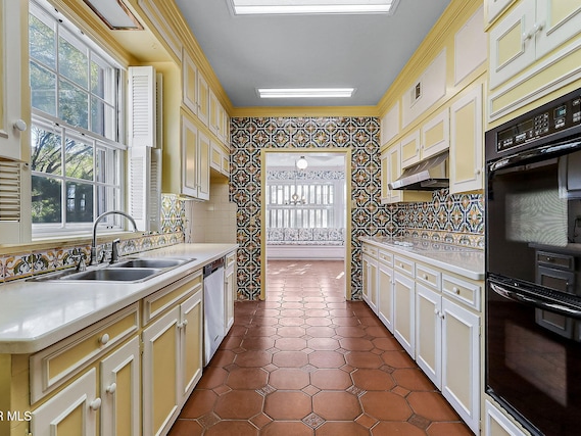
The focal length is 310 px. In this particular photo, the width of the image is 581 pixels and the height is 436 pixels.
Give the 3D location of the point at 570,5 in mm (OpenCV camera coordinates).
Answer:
(908, -690, 1018)

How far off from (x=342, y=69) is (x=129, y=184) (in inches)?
92.4

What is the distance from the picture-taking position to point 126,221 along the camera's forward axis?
2.35 meters

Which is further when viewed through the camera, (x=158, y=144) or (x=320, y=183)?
(x=320, y=183)

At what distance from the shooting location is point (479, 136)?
2063mm

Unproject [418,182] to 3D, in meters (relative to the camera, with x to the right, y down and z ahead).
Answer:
(1.15, -0.32, 2.80)

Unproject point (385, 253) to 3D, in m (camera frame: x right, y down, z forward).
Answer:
(0.96, 0.36, 3.15)

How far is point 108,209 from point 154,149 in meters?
0.56

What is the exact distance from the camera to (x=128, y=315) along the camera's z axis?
120 centimetres

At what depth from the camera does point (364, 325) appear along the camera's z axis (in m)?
3.35

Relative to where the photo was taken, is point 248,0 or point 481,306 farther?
point 248,0

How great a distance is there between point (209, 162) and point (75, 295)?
7.77ft

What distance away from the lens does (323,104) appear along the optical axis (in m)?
4.18

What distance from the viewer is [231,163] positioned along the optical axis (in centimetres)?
435

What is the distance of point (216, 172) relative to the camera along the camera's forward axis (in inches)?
152

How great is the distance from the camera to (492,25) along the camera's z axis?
4.66ft

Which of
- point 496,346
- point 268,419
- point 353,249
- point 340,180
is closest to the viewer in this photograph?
point 496,346

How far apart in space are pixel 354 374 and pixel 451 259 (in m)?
1.10

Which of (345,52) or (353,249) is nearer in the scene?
(345,52)

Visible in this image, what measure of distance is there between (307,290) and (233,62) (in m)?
3.33

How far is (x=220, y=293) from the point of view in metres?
2.67

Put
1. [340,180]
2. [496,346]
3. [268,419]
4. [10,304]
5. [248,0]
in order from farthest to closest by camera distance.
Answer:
1. [340,180]
2. [248,0]
3. [268,419]
4. [496,346]
5. [10,304]

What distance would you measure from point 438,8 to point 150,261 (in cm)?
280
